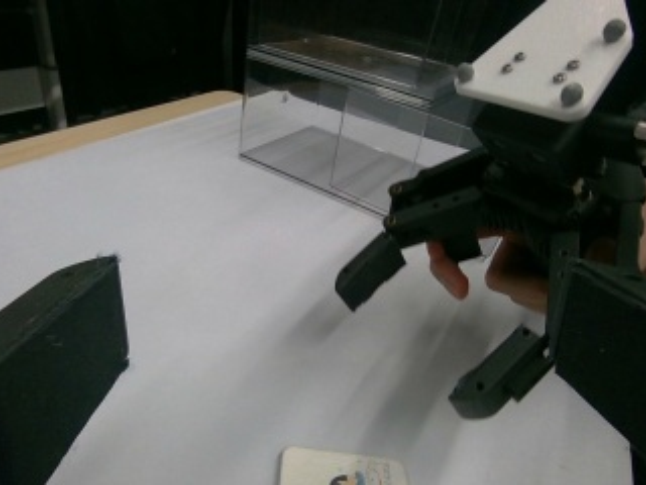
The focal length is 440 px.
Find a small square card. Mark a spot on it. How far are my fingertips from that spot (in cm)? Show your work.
Where the fingertips would meet: at (336, 271), depth: about 11.4 cm
Small square card: at (311, 467), depth: about 20.6 cm
Ahead = object depth - fingertip depth = 20.6 - 11.4 = 9.2 cm
Right of the fingertips: about -0.4 cm
Down from the fingertips: about 9.9 cm
Total distance = sqrt(ahead^2 + right^2 + down^2) = sqrt(9.2^2 + (-0.4)^2 + 9.9^2) = 13.5 cm
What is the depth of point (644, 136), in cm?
15.8
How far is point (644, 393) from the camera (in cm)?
6.5
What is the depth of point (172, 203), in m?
0.378
